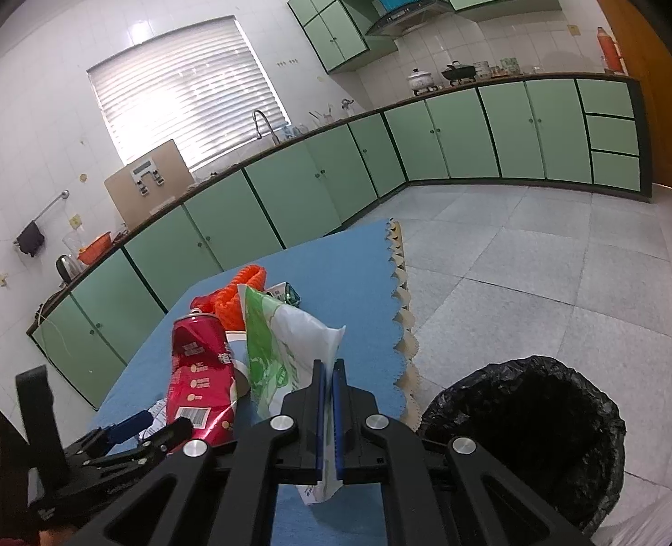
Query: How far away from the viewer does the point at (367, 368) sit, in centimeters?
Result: 23.2
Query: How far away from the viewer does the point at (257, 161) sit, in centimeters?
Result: 166.9
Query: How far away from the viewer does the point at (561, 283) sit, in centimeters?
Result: 81.3
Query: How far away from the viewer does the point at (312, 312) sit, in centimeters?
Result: 34.9
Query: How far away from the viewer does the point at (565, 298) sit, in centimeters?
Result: 75.2
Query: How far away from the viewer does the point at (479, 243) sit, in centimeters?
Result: 126.7
